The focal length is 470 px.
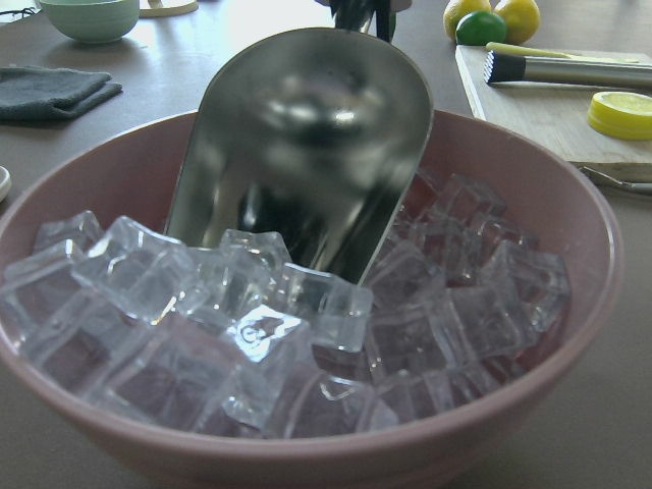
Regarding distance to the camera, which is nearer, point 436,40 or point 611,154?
point 611,154

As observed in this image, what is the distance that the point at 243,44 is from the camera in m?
0.675

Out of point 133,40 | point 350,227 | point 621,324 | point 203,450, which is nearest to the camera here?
point 203,450

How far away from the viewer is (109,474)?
184 mm

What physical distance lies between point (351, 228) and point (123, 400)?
108mm

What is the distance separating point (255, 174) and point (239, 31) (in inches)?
24.38

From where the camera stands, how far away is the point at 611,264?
150mm

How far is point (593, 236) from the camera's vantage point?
0.565ft

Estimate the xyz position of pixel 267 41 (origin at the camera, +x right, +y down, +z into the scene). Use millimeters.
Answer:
(-26, -91, 209)

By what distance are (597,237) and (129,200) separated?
19.7 cm

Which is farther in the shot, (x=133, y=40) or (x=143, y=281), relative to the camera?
(x=133, y=40)

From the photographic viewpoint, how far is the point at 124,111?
47.5cm

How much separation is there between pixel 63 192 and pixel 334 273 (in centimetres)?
11.5

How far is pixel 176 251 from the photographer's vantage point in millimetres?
168

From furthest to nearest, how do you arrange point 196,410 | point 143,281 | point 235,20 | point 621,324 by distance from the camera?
point 235,20
point 621,324
point 143,281
point 196,410

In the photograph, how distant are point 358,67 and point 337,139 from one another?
0.033 meters

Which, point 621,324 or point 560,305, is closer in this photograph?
point 560,305

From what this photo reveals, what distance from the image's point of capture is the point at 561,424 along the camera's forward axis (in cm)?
20.3

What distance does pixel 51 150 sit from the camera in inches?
15.95

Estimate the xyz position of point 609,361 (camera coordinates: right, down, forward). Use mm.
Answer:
(138, 55, 230)

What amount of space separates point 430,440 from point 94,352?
0.097 m

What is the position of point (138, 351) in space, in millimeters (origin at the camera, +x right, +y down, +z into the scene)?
(-56, 31, 140)

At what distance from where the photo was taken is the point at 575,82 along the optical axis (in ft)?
1.596
